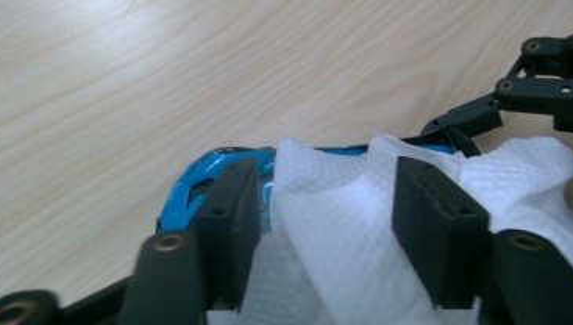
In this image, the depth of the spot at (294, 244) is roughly 3.8 in.
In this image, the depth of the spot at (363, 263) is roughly 3.7 in.
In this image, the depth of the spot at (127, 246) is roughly 6.1 in.
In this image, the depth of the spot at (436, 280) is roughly 2.9 in.
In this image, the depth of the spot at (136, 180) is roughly 6.6 in.
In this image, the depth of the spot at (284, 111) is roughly 7.7 in.
